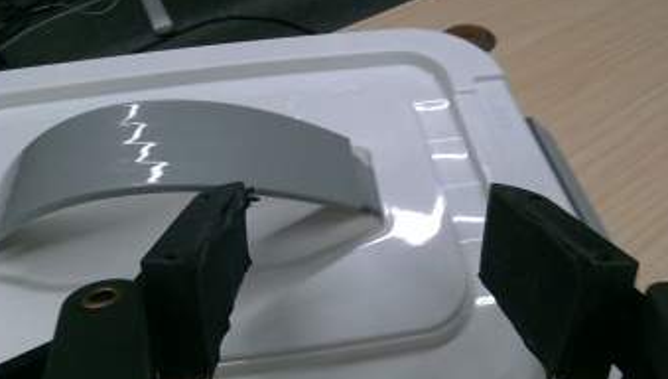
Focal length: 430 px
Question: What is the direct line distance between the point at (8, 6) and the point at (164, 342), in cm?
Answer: 222.0 centimetres

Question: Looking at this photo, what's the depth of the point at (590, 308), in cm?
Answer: 7.1 centimetres

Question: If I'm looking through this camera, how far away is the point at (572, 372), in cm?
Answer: 7.5 centimetres

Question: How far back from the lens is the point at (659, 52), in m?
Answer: 0.378 metres

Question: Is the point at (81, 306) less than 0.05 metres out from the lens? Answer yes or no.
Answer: no

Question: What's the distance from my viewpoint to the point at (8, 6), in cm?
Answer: 170.9 centimetres

